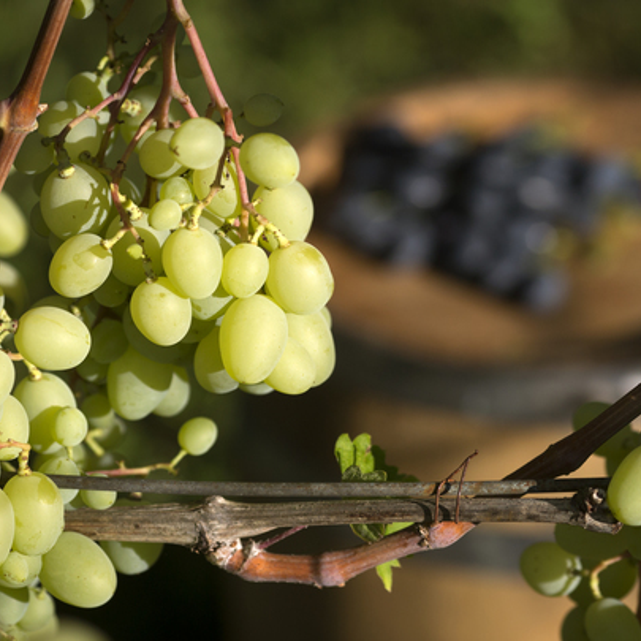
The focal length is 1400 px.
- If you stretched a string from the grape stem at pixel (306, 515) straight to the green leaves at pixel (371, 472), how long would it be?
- It comes to 1.5 in.
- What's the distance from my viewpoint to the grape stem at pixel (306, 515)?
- The grape stem at pixel (306, 515) sits about 15.2 in away.
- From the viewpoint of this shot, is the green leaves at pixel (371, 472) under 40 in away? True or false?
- True
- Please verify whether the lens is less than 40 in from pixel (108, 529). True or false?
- True
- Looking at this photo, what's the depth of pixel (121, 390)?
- Pixel (121, 390) sits about 16.7 in away.
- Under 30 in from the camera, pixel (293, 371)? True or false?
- True
